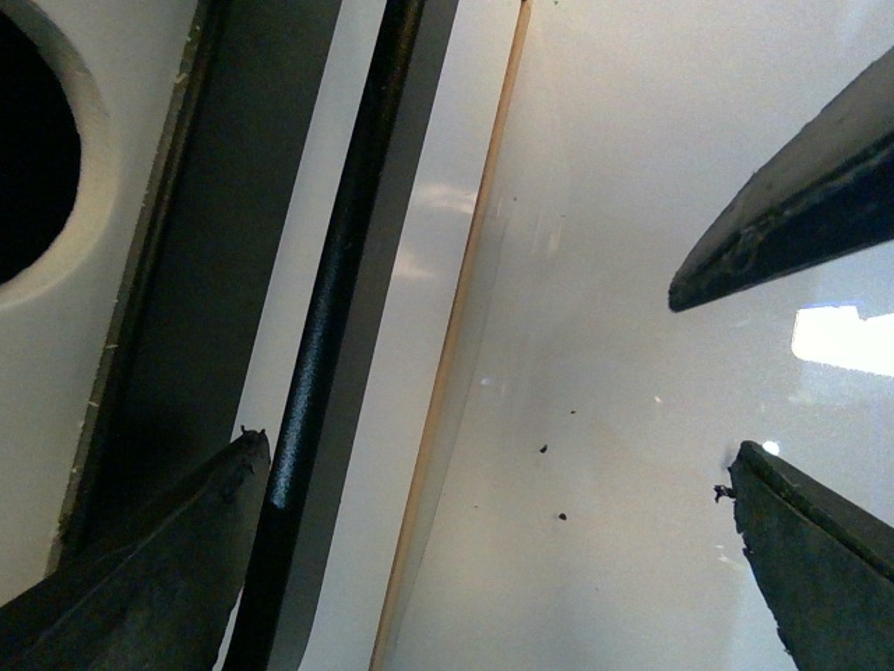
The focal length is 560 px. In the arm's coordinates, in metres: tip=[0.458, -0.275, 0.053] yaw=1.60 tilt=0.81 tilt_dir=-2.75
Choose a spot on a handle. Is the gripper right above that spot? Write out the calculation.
Handle: pixel (327, 337)
Spot straight below the gripper: (579, 466)
Offset right in the image ≈ -0.017 m
Offset up in the image ≈ 0.018 m
Image right, in the arm's axes = (cos(yaw), sin(yaw)) = (cos(1.60), sin(1.60)) = (-0.029, 1.000)
Image up, in the arm's axes = (-sin(yaw), cos(yaw)) = (-1.000, -0.029)
Move = offset right * image right + offset up * image up = -0.017 * (-0.029, 1.000) + 0.018 * (-1.000, -0.029) = (-0.018, -0.018) m
Target = tip + move = (0.458, -0.275) + (-0.018, -0.018) = (0.440, -0.293) m
Distance to move = sqrt((-0.018)^2 + (-0.018)^2) = 0.025 m
Lined up (within 0.02 m)? 0.025 >= 0.02, so no
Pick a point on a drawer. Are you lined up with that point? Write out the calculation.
Drawer: pixel (71, 418)
Spot straight below the gripper: (579, 466)
Offset right in the image ≈ -0.057 m
Offset up in the image ≈ 0.006 m
Image right, in the arm's axes = (cos(yaw), sin(yaw)) = (cos(1.60), sin(1.60)) = (-0.029, 1.000)
Image up, in the arm's axes = (-sin(yaw), cos(yaw)) = (-1.000, -0.029)
Move = offset right * image right + offset up * image up = -0.057 * (-0.029, 1.000) + 0.006 * (-1.000, -0.029) = (-0.004, -0.057) m
Target = tip + move = (0.458, -0.275) + (-0.004, -0.057) = (0.454, -0.332) m
Distance to move = sqrt((-0.004)^2 + (-0.057)^2) = 0.057 m
Lined up (within 0.02 m)? 0.057 >= 0.02, so no
